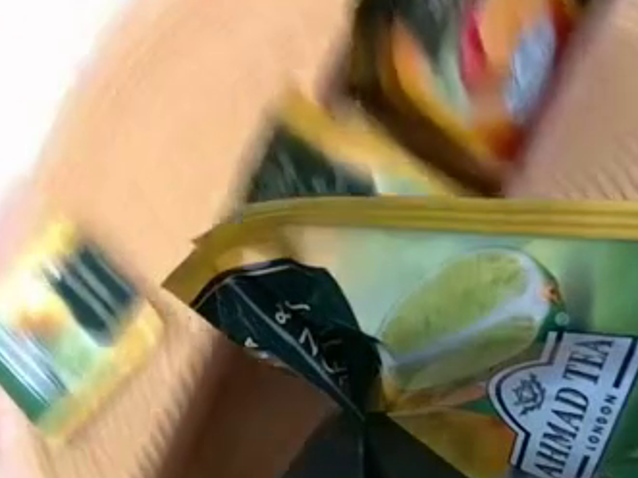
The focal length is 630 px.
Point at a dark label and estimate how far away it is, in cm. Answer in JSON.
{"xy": [353, 390], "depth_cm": 10.6}
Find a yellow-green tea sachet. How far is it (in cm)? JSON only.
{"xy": [498, 365], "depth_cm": 9.7}
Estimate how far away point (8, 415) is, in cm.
28.0
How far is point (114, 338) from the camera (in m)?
0.270
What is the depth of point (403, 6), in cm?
17.2
